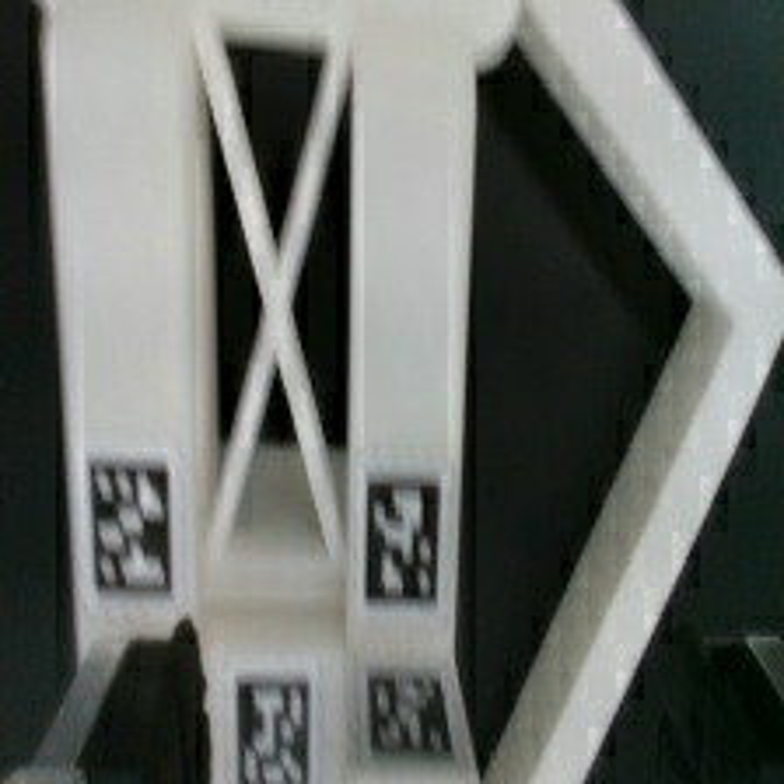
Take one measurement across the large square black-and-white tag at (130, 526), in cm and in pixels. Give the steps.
True size ≈ 1.9 cm
Edge pixels: (92, 526), (169, 526)
Size in the image = 169 - 92 = 77 px
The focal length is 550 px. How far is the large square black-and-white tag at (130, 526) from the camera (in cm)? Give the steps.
Distance = focal length * true size / size in the image = 550 * 1.9 / 77 = 13.6 cm
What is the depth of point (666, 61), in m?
0.234
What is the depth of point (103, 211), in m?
0.132
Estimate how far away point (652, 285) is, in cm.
24.7
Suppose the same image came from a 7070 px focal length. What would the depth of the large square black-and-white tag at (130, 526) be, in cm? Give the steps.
Distance = focal length * true size / size in the image = 7070 * 1.9 / 77 = 174.5 cm
